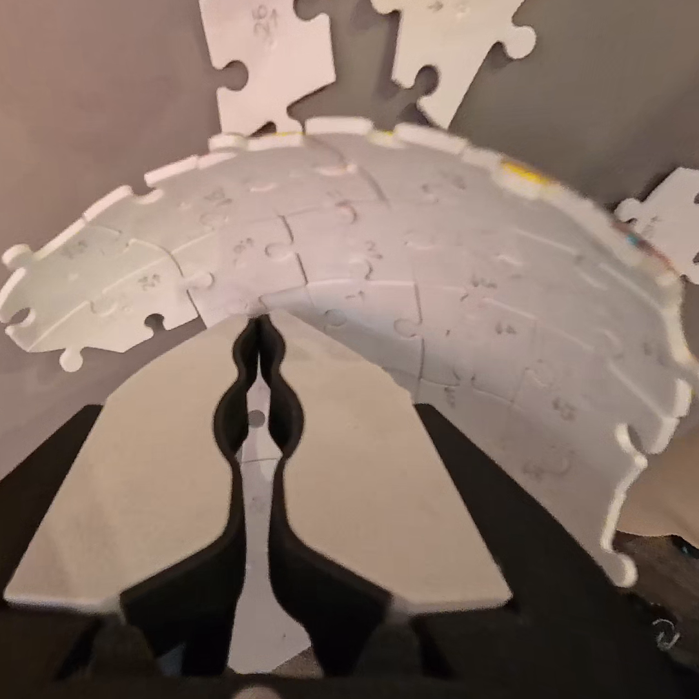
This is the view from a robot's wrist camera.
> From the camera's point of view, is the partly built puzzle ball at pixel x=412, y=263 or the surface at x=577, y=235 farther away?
The partly built puzzle ball at pixel x=412, y=263.
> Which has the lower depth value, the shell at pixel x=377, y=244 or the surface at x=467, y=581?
The surface at x=467, y=581.
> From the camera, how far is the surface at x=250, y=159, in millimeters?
~88 millimetres.
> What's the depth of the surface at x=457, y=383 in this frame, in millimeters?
~122 millimetres.
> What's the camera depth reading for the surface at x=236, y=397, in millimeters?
~97 millimetres.
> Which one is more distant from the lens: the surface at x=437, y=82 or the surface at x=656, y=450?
The surface at x=437, y=82.
